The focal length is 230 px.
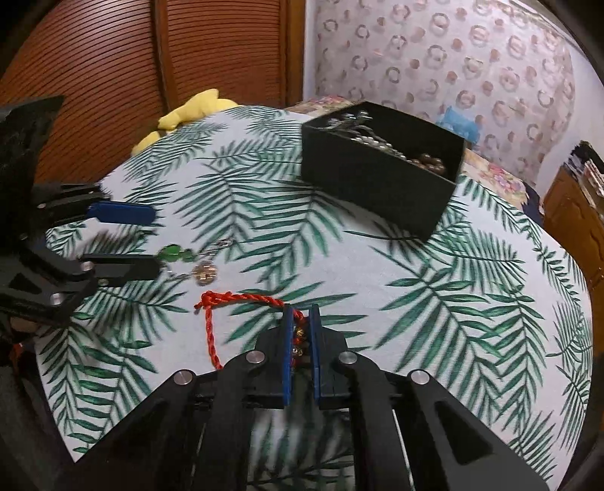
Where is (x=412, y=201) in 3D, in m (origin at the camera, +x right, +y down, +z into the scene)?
(0.080, -0.038, 0.151)

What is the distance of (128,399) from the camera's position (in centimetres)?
9.1

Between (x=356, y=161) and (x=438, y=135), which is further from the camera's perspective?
(x=438, y=135)

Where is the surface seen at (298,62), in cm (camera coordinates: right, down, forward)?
(-2.2, -180.2, 163.3)

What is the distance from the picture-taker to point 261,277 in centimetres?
14.7

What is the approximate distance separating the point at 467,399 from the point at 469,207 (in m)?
0.19

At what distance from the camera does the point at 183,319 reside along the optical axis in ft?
0.42

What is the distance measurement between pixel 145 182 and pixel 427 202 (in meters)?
0.29

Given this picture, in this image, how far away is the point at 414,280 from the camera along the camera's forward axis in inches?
5.69

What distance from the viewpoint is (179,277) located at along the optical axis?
147 millimetres

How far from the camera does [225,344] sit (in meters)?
0.12

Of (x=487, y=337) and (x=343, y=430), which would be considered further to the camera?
(x=487, y=337)

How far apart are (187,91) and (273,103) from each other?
571 mm

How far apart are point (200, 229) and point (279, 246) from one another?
0.07 meters

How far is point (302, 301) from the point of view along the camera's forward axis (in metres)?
0.14

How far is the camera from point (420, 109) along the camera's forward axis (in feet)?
4.81

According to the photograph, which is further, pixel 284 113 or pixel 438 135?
pixel 284 113

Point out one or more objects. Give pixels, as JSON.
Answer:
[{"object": "red cord bracelet", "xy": [234, 306]}, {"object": "wooden sliding door", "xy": [150, 76]}]
